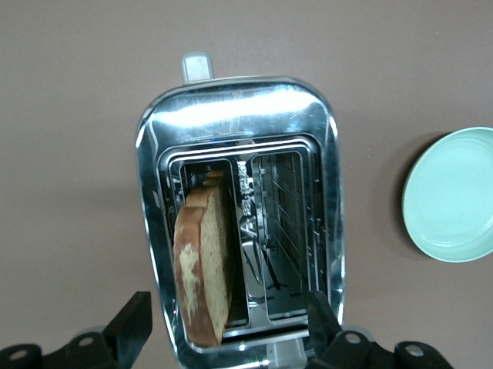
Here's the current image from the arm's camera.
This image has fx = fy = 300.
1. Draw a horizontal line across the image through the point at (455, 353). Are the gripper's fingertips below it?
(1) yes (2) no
2
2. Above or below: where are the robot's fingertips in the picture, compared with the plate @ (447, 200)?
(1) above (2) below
2
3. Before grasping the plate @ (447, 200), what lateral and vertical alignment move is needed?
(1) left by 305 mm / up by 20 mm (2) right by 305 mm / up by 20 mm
2
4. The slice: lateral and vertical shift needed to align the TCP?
Left by 17 mm / up by 9 mm.
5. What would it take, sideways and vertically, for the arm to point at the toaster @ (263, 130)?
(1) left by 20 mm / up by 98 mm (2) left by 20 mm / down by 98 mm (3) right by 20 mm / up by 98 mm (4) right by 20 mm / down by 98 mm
3
